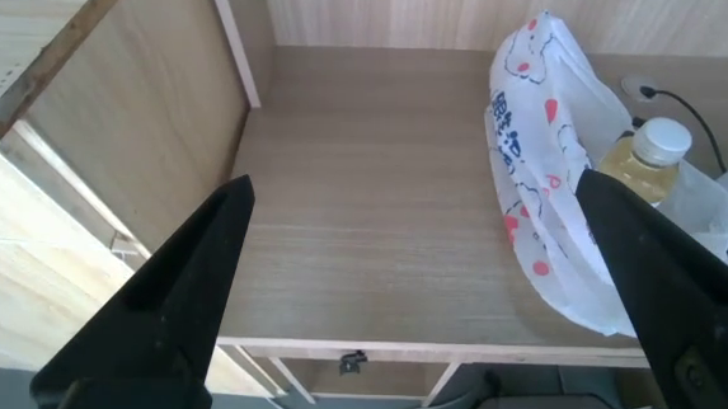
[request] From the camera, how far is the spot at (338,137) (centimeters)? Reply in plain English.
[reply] Its depth is about 51.9 cm.
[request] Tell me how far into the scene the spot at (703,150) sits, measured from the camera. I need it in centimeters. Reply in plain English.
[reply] The spot at (703,150) sits about 50.6 cm away.
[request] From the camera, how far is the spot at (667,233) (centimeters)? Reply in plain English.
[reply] The camera is 9.3 cm from the spot at (667,233).
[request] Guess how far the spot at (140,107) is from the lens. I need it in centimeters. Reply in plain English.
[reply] Looks like 33.8 cm.
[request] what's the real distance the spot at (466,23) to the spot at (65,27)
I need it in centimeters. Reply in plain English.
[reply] About 47.0 cm apart.
